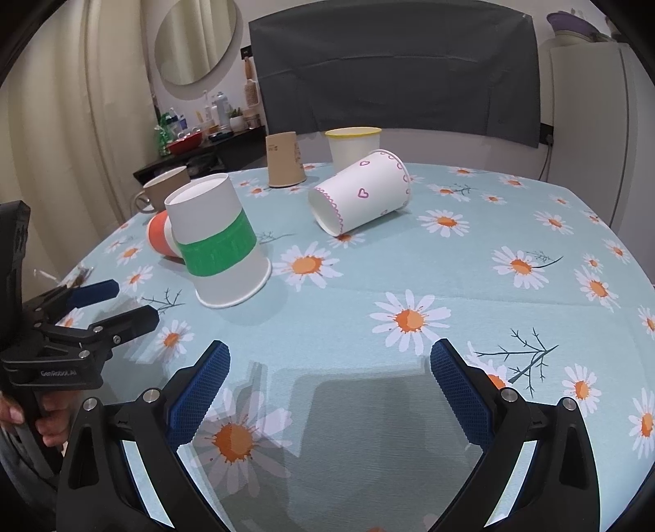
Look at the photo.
(1) Does the heart cup sit beyond the 32 centimeters mark from the camera?
Solution: No.
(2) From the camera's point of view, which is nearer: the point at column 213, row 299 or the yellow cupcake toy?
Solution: Not in view.
